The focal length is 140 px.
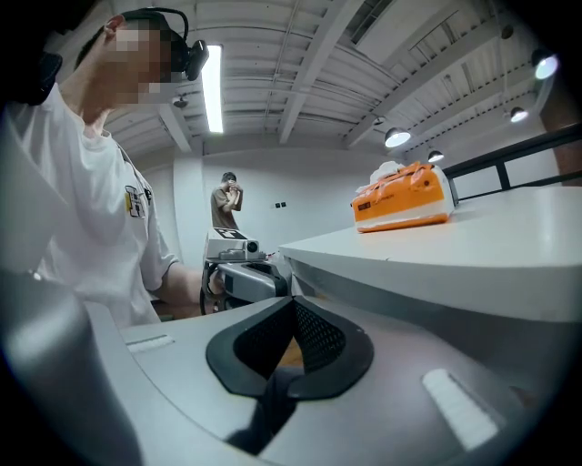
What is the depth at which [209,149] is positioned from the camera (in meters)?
2.438

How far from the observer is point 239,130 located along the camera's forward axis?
2.464 metres

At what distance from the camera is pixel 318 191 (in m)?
3.064

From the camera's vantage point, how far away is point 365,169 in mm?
3498

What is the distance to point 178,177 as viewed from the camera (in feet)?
6.879

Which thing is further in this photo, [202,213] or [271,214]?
[271,214]

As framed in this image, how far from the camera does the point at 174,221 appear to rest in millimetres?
2170

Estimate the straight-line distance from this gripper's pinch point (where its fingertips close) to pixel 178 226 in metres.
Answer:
2.849

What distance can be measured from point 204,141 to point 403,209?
11.859 ft

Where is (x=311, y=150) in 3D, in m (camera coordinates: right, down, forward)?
(0.472, -1.950, 3.080)

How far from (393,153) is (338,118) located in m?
2.994

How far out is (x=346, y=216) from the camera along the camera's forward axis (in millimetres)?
3219

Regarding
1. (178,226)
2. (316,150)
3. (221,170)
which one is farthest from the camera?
(316,150)

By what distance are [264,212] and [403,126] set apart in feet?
15.044

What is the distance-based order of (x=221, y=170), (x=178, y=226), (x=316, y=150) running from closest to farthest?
(x=178, y=226), (x=221, y=170), (x=316, y=150)

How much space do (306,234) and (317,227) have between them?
12.07 inches

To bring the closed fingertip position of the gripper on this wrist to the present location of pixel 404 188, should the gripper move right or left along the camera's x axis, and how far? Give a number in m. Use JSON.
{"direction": "right", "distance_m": 0.171}

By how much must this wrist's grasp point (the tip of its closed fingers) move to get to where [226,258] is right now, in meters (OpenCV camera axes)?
(-0.089, -0.010, 0.082)

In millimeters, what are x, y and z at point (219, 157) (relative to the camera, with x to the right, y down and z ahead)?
(-1532, -1520, 2502)

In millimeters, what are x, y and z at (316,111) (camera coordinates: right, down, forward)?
(503, -2511, 2352)

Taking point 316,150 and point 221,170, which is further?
point 316,150

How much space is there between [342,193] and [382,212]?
10.922ft

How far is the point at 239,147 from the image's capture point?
8.592 ft

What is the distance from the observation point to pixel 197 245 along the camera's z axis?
2.175 meters

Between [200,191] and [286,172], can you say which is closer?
[200,191]

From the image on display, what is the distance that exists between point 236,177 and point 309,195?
63.23 inches
